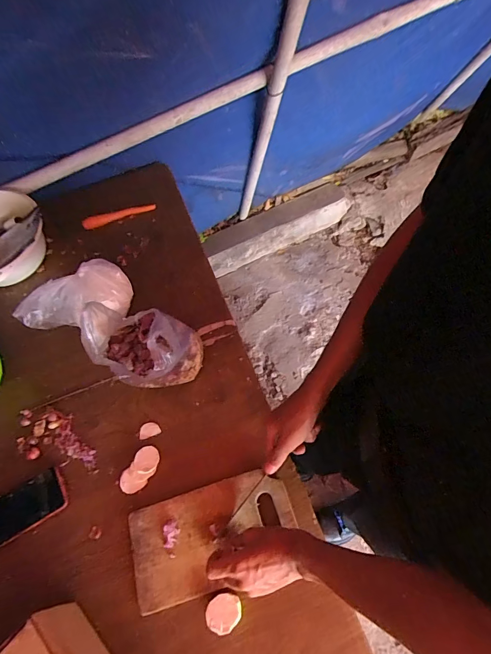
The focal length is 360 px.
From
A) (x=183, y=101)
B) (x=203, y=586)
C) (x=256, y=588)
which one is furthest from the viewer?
(x=183, y=101)

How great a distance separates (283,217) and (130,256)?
3.517 ft

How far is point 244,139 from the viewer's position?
1150mm

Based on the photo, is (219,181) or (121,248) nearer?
(121,248)

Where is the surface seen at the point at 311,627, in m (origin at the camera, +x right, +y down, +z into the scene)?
(0.089, 0.407, 0.492)

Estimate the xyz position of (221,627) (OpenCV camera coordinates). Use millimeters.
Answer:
(-31, 401, 484)

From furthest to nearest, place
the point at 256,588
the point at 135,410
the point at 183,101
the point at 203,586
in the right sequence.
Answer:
the point at 183,101
the point at 135,410
the point at 203,586
the point at 256,588

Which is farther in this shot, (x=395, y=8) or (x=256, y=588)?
(x=395, y=8)

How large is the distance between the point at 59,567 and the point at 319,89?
4.180ft

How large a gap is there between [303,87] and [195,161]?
37.3 centimetres

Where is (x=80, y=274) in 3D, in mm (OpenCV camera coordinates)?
(-307, -97, 675)

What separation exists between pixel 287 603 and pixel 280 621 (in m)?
0.02

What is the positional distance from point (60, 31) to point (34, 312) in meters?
0.47

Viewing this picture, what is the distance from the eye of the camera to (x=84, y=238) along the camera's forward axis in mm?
896

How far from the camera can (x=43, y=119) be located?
800 millimetres

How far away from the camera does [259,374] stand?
150.8cm

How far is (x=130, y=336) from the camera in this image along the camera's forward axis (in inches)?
26.75

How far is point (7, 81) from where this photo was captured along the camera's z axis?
67.8cm

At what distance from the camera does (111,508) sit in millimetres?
598

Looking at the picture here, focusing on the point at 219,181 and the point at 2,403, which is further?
the point at 219,181

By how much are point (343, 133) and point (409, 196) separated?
0.65m

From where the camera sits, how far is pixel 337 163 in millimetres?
1673

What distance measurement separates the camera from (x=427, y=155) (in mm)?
1832
